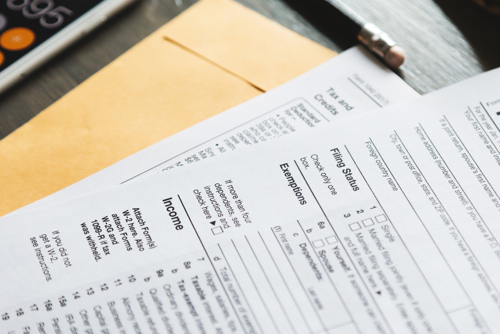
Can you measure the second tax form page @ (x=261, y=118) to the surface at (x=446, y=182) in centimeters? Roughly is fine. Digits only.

6

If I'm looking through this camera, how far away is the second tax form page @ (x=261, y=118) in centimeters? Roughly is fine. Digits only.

17

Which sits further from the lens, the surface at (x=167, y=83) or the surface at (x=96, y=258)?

surface at (x=167, y=83)

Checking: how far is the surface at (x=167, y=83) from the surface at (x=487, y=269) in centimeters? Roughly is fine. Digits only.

12

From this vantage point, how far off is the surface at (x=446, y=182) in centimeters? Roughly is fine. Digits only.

15

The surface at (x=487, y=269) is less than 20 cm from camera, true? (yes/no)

Yes

